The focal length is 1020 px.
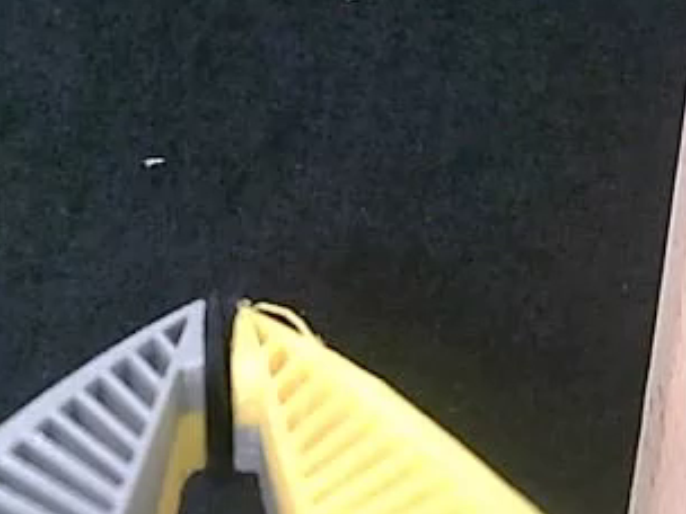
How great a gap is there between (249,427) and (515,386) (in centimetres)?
5.7

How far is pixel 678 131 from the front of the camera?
17.4cm

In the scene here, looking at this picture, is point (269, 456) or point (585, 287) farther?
point (585, 287)

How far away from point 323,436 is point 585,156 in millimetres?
81

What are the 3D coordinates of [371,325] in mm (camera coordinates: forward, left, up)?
(163, -4, -11)

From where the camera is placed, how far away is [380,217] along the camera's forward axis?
0.17 meters

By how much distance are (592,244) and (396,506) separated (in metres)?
0.08

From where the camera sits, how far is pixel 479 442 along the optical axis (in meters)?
0.16

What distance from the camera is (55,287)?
0.516 ft

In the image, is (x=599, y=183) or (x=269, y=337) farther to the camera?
(x=599, y=183)

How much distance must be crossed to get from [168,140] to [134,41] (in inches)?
0.70

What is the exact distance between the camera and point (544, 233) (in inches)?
6.62

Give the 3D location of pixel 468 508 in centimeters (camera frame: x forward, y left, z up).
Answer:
(9.8, -1.1, -2.3)

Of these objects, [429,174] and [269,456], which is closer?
[269,456]

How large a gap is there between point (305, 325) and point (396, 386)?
1.7 centimetres

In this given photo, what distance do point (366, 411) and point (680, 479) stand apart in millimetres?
71

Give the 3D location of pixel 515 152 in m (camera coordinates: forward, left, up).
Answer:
(0.170, -0.028, 0.017)

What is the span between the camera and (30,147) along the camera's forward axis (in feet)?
0.53

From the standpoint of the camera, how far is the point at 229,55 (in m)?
0.17

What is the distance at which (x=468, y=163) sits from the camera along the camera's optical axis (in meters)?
0.17

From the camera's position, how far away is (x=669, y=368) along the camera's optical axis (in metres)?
0.17
